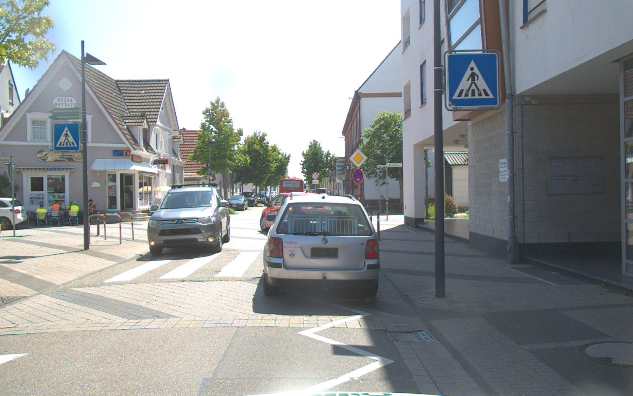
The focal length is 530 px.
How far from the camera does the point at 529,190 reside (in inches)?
408

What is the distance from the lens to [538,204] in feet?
34.6

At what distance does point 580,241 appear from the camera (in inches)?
413

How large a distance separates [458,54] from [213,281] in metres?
5.35

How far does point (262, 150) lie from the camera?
69.0 m

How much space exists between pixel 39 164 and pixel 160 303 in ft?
86.8

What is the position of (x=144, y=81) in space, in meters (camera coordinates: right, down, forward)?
(-12.71, -7.76, 38.11)

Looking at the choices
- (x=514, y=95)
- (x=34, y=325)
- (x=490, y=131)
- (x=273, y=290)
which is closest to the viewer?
(x=34, y=325)

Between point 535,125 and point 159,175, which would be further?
point 159,175

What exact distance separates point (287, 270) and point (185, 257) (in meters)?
6.55

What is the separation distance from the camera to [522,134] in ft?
33.9

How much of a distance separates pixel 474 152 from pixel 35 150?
25.9 meters

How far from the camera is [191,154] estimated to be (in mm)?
44789

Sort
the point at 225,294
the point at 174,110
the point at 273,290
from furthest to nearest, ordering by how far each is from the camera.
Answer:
the point at 174,110 → the point at 225,294 → the point at 273,290

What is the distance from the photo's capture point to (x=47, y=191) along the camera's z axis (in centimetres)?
3011

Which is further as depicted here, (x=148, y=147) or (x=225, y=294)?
(x=148, y=147)

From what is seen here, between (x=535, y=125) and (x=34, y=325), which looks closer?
(x=34, y=325)

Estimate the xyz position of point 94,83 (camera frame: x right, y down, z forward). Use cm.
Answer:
(-1378, -643, 3232)

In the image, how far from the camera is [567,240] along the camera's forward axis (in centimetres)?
1055

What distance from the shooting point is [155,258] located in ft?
43.1

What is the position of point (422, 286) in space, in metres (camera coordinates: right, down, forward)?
(1.62, 1.41, 8.60)

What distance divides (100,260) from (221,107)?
111 feet

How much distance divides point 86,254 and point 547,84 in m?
11.9
